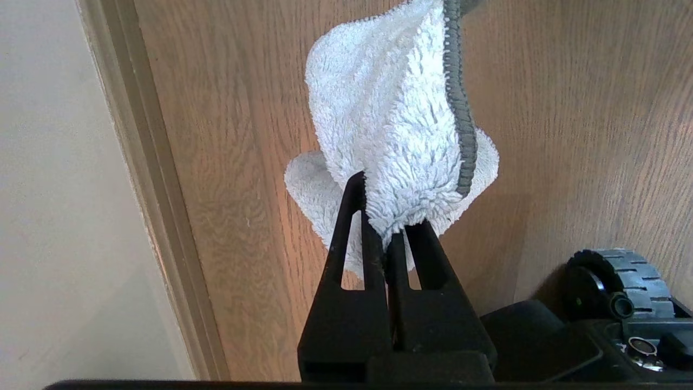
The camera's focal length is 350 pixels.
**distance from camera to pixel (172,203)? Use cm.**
48.1 centimetres

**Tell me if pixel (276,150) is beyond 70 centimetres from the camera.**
no

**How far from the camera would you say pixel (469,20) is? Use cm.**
40.4 centimetres

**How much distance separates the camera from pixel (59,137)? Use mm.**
334 millimetres

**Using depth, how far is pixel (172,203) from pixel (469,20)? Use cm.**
44.4 centimetres

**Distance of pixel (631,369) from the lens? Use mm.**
314 millimetres

